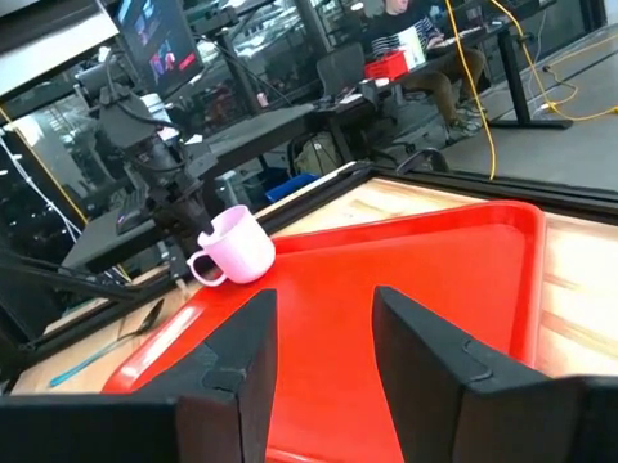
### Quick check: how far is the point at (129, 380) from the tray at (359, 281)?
30.5cm.

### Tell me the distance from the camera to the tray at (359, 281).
49.7cm.

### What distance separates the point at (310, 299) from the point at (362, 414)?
20.0cm.

